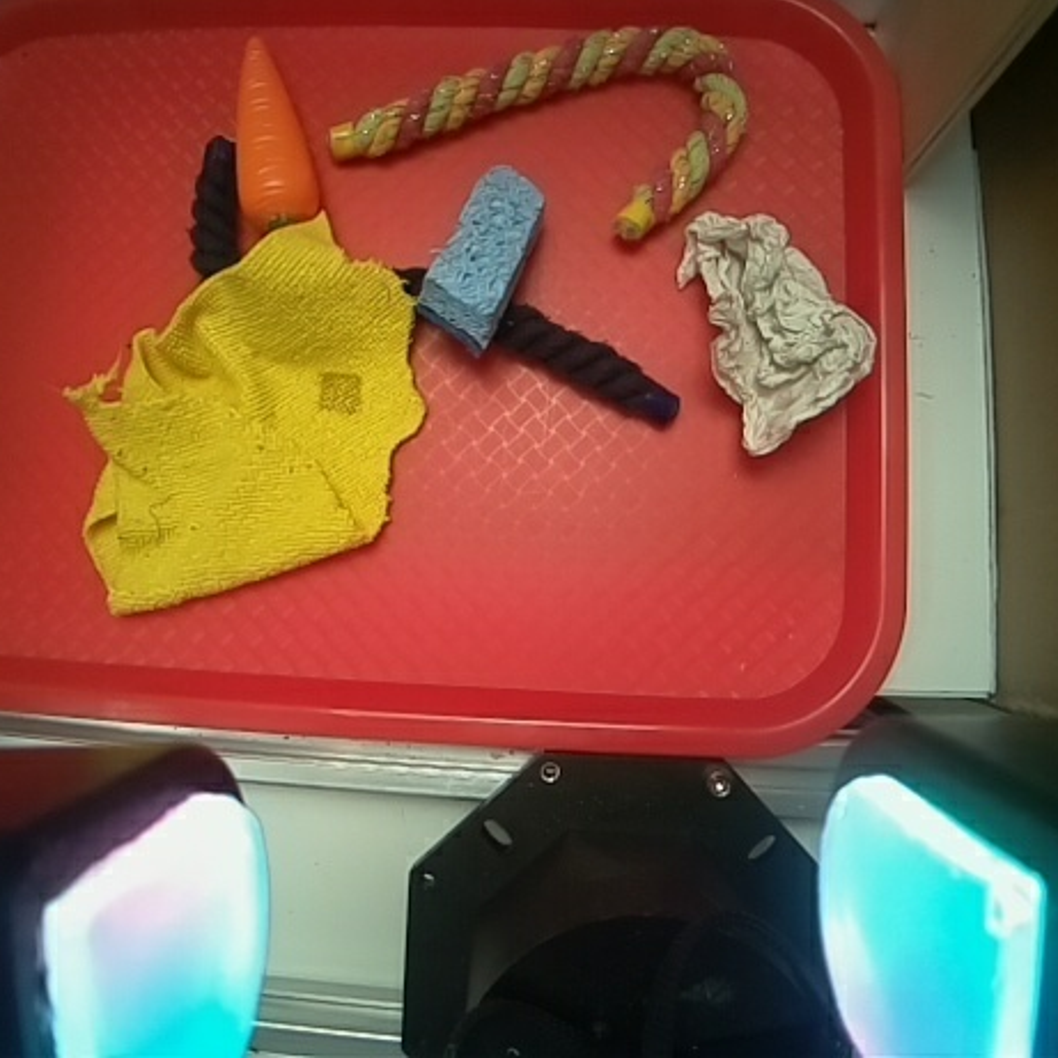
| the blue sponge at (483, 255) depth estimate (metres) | 0.260 |
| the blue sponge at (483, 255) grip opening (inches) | 1.1 |
